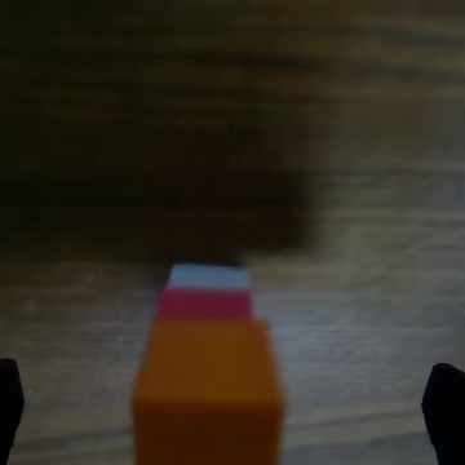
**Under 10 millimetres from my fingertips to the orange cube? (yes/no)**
no

